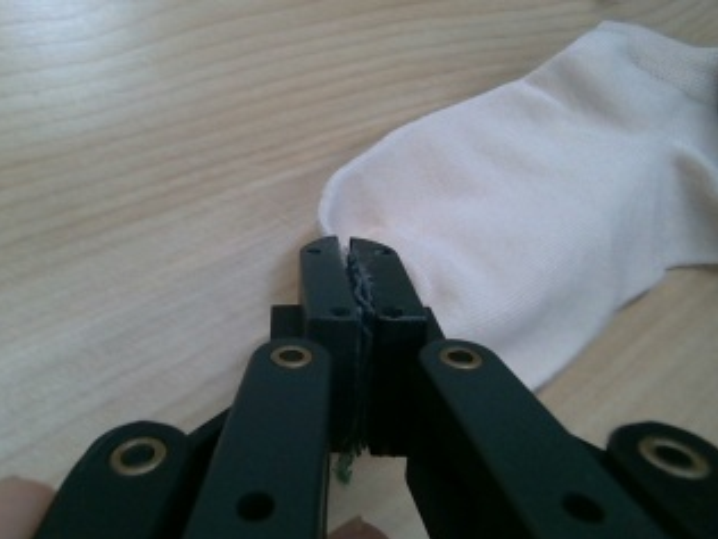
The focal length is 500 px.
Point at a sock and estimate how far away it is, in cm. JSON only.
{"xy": [578, 183], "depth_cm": 14.2}
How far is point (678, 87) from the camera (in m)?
0.167
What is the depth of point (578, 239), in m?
0.127
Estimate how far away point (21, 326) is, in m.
0.102
